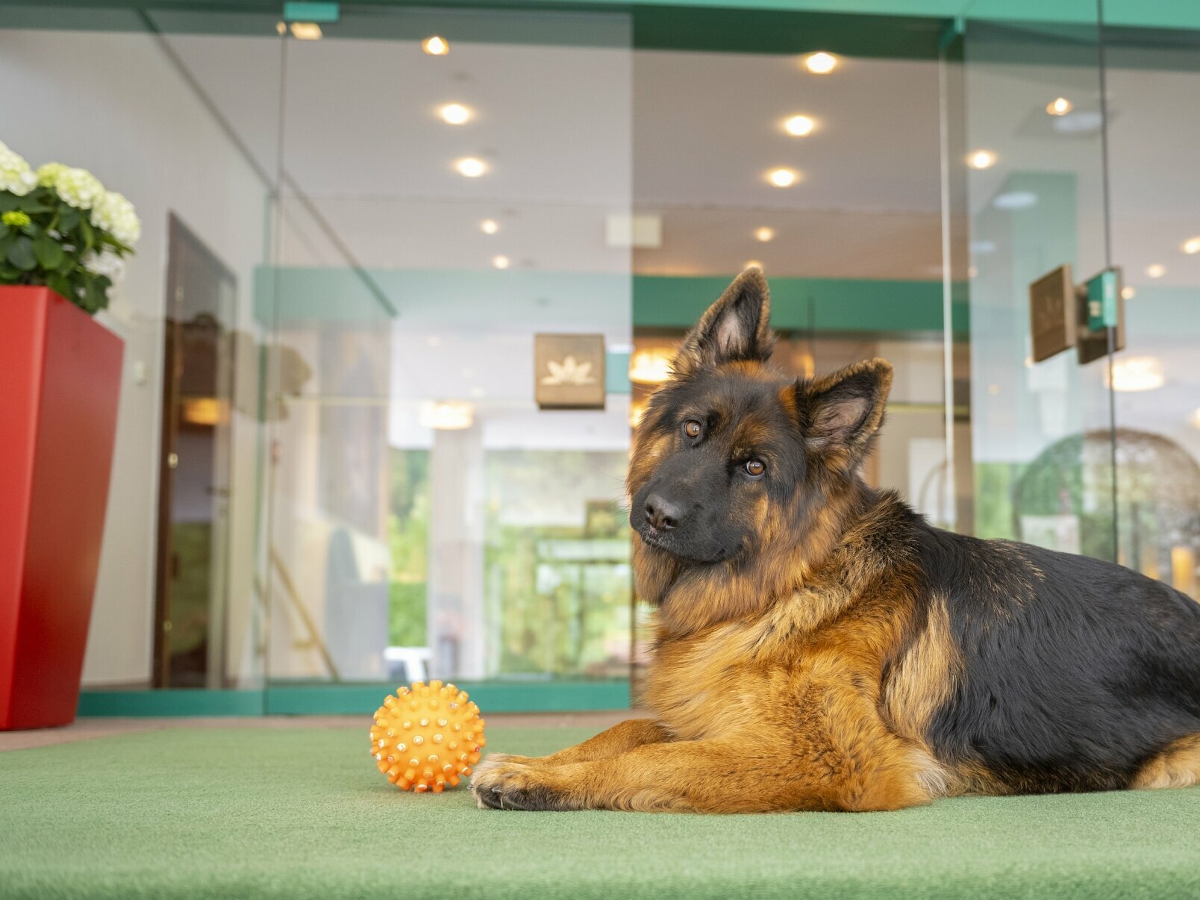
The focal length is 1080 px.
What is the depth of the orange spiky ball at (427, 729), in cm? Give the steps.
Edge pixels: (370, 736), (484, 736)
Physical size: about 24.7 cm
Size in the image = 484 - 370 = 114 px
Distance from the camera = focal length * physical size / size in the image = 1080 * 24.7 / 114 = 234.0 cm
